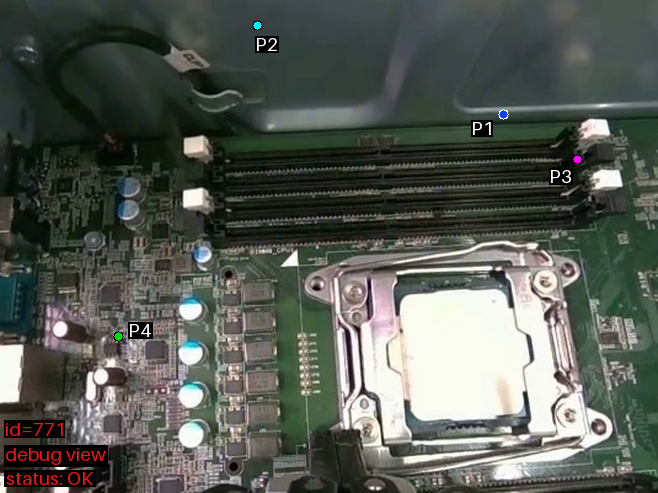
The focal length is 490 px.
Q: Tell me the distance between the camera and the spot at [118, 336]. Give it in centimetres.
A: About 17.0 centimeters
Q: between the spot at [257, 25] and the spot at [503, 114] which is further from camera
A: The spot at [503, 114]
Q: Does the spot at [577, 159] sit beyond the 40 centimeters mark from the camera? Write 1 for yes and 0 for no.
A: 0
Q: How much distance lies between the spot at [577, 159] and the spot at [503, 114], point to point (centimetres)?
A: About 3.3 centimeters
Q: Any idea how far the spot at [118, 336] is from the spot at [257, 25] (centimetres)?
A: About 11.5 centimeters
